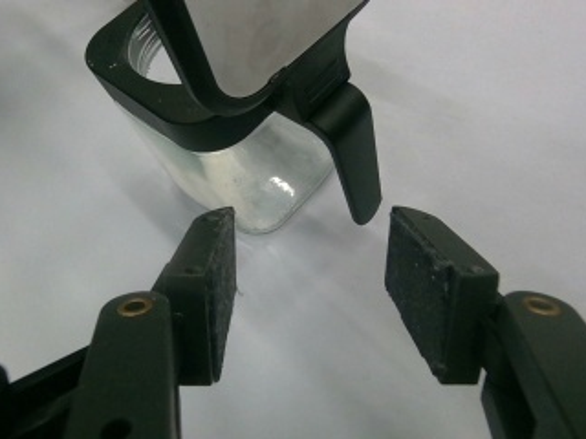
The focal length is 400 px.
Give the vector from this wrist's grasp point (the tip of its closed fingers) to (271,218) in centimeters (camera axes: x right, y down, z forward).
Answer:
(-1.6, -0.7, 7.7)

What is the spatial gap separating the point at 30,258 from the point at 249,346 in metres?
0.13

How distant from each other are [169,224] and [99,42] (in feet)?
0.29

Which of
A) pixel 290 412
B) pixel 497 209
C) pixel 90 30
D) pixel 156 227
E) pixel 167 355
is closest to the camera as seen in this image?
pixel 167 355

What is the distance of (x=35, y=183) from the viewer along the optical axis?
232mm

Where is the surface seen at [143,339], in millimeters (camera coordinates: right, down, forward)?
(-23, 18, 60)

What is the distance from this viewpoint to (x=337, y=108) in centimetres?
11.7

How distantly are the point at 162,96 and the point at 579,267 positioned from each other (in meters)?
0.16

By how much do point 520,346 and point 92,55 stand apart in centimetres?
15.0

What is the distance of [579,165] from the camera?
173 mm

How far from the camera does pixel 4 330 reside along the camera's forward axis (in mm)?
188

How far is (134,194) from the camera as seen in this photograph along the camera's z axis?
0.21 m

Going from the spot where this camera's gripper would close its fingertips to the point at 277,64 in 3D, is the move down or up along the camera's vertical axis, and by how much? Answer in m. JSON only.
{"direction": "up", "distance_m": 0.043}

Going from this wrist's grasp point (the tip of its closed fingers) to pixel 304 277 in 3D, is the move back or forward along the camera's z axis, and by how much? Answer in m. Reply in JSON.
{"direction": "forward", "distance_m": 0.060}

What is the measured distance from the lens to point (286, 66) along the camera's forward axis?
0.10 meters

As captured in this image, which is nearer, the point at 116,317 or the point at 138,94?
the point at 116,317

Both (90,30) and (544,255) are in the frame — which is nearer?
(544,255)

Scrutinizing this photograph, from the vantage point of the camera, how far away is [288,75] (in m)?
0.10

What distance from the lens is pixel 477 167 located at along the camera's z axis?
183mm

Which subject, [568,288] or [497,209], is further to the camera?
[497,209]

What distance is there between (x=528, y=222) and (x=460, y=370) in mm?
114

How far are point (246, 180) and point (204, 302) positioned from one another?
5.45 inches

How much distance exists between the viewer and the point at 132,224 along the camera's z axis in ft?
0.67

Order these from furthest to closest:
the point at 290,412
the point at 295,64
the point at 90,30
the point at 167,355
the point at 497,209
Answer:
the point at 90,30, the point at 497,209, the point at 290,412, the point at 295,64, the point at 167,355

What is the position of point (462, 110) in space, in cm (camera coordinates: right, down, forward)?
(8.4, -5.4, 19.9)

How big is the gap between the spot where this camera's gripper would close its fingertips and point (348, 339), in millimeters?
62

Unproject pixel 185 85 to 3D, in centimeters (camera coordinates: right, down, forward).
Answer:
(-2.3, -2.9, 8.5)
